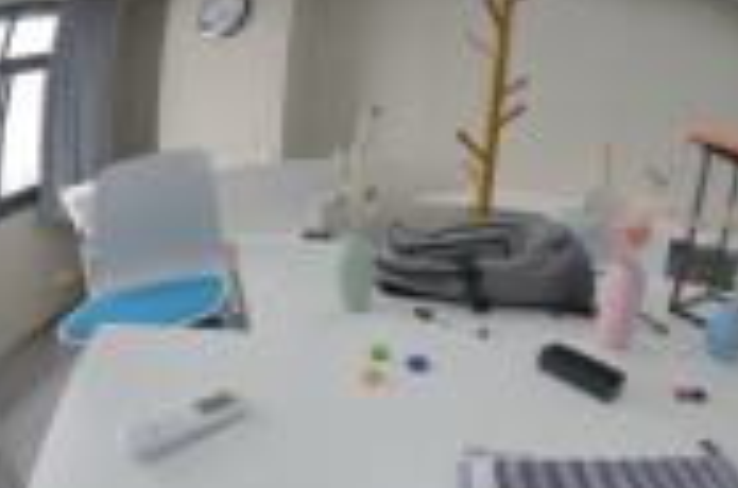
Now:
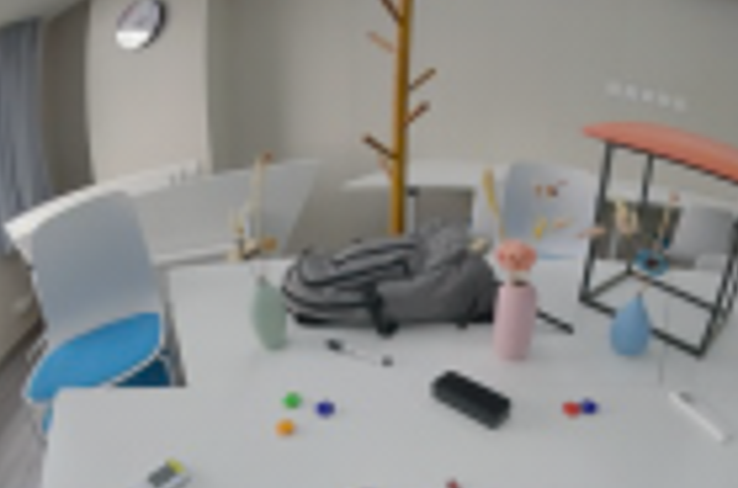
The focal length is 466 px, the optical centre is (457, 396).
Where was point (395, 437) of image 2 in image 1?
[499, 398]
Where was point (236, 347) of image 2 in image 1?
[312, 304]
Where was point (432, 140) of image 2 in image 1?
[505, 167]
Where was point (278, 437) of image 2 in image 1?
[362, 385]
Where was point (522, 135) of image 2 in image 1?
[594, 171]
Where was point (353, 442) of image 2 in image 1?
[451, 398]
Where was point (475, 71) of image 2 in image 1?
[551, 102]
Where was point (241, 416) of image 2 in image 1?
[317, 361]
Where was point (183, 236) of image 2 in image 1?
[251, 218]
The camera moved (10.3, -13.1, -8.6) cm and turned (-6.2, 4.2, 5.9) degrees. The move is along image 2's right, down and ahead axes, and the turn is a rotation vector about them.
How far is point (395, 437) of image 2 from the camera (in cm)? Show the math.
Same point in image 1: (499, 398)
Lens distortion: small
Without the rotation = (499, 398) rotated by (6.2, -4.2, -5.9) degrees = (462, 345)
Shift in y = 345 - 437 = -92 px
Pixels from centre = 345 - 396 = -51 px
Depth = (focal length · move down - pixels from centre · move ahead) / shift = (466 · (-13.1) - (-51) · (-8.6)) / (-92) = (-6104.6 - 438.6) / (-92) = -6543.2 / (-92) = 71.1 cm
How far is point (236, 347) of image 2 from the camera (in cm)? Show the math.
Same point in image 1: (312, 304)
Lens distortion: too large to triangulate
Depth ≈ 89.4 cm
